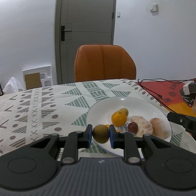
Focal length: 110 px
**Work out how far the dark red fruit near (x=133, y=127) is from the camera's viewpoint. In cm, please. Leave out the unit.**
24.5

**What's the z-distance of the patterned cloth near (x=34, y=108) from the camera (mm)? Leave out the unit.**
313

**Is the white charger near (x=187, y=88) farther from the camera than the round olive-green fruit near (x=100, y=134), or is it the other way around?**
white charger

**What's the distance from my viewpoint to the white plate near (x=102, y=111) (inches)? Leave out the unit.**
11.5

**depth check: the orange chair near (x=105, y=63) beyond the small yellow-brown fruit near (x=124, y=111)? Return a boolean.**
true

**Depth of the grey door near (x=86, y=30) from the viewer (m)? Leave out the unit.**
1.409

